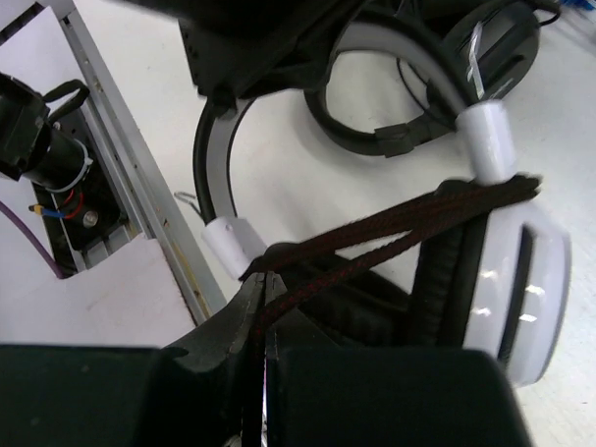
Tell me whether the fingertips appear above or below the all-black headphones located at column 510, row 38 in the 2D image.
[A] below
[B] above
A
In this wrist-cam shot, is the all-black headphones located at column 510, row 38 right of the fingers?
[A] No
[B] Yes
B
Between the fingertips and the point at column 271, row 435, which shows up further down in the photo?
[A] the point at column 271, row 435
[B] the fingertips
A
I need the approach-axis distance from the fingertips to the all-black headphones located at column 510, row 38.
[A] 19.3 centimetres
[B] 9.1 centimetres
A
